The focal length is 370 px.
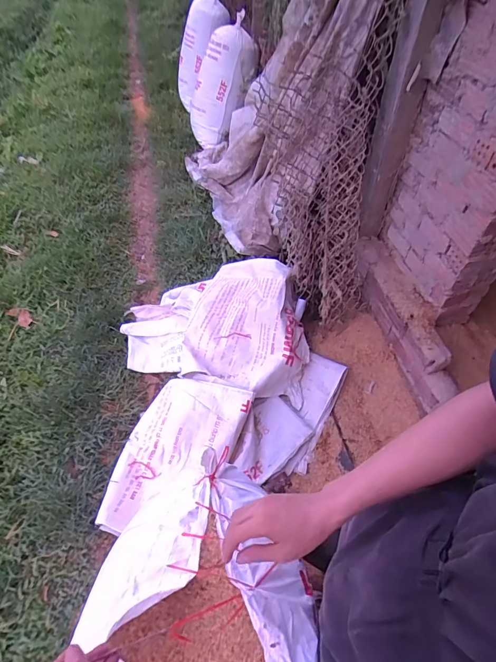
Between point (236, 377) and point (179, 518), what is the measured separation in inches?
38.15

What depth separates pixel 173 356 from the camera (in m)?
1.75

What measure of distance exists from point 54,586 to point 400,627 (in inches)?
49.50

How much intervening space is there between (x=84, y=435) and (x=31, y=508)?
0.952 feet

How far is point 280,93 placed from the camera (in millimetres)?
1195

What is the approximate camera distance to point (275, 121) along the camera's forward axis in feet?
4.02

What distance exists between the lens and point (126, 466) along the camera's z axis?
4.642 feet

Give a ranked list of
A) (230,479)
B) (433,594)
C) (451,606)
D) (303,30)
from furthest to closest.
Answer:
(303,30), (230,479), (433,594), (451,606)

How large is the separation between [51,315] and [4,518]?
952mm

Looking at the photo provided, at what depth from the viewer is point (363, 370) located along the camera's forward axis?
1.62 metres

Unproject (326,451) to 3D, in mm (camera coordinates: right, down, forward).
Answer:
(308, 472, 1467)

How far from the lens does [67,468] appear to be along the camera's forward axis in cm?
141.0

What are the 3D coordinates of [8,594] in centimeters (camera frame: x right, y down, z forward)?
(-77.3, 84.8, 120.3)

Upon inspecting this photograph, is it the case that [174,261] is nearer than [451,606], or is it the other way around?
[451,606]

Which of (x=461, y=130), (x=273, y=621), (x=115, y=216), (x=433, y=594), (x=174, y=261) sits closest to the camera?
(x=433, y=594)

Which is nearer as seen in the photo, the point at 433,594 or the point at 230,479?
the point at 433,594

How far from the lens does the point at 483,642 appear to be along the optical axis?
0.27m

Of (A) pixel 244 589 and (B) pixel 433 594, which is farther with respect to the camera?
(A) pixel 244 589

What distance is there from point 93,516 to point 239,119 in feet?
6.93

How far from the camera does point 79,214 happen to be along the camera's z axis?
7.715 feet

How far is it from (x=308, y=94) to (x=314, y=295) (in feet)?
2.62

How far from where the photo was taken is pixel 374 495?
1.532ft

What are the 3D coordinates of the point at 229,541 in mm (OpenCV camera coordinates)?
(-24, 273, 482)
